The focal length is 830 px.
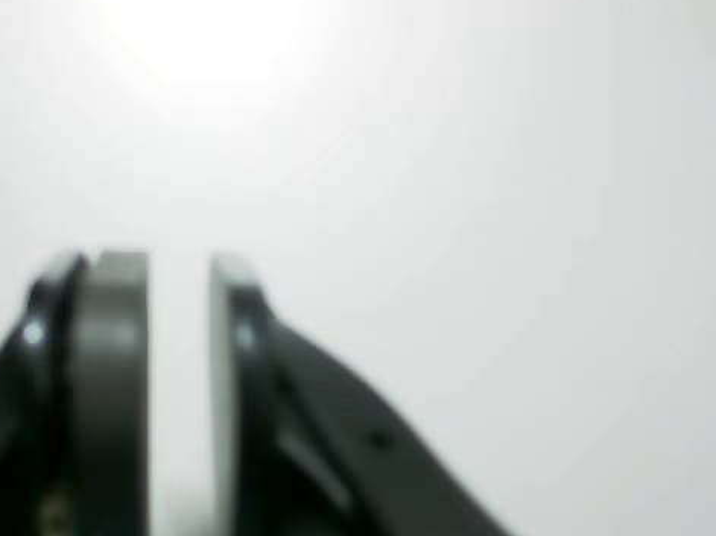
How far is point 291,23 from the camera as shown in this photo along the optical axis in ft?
0.55

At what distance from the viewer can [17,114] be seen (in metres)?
0.16

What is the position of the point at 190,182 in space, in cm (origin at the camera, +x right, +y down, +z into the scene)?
(-3.2, -1.6, 15.7)

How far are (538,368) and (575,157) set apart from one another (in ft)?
0.13

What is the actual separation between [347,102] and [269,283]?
3.7 cm

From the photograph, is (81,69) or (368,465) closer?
(368,465)

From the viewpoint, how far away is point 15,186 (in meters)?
0.15

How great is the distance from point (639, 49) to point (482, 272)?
49 millimetres

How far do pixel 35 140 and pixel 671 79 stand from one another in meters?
0.12

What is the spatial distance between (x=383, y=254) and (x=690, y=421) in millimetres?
57

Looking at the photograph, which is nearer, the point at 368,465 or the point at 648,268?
the point at 368,465

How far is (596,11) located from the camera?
0.17 m

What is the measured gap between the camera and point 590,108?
0.541 feet

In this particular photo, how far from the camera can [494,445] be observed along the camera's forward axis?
14.6 centimetres

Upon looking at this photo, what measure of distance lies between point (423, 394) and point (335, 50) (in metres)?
0.07

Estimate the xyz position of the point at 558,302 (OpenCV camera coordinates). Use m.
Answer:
(0.033, 0.007, 0.154)

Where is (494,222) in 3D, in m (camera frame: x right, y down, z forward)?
(0.023, -0.007, 0.158)

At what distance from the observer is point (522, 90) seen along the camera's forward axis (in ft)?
0.54

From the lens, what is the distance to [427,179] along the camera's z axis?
0.16 meters

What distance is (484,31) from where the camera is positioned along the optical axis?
0.553 feet
